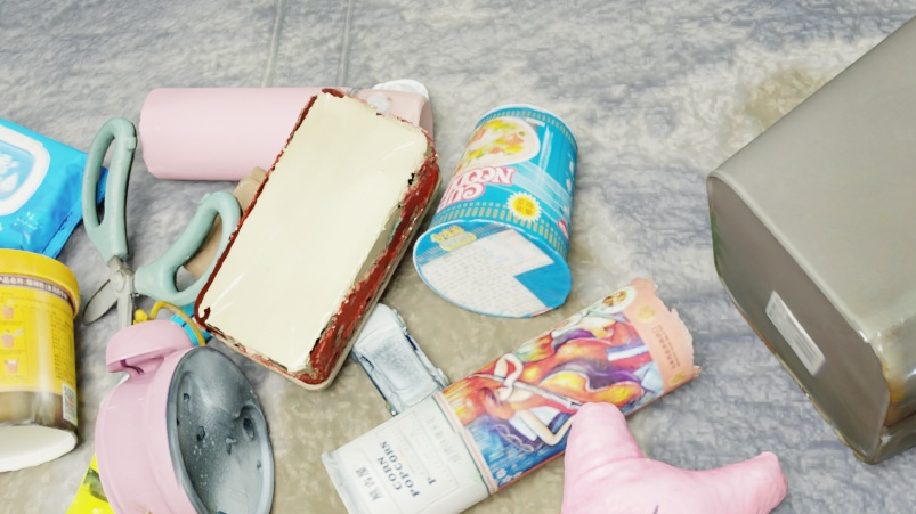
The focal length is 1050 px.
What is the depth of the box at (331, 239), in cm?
63.4
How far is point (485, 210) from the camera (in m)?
0.612
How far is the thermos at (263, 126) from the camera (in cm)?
73.6
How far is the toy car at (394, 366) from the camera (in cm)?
66.0
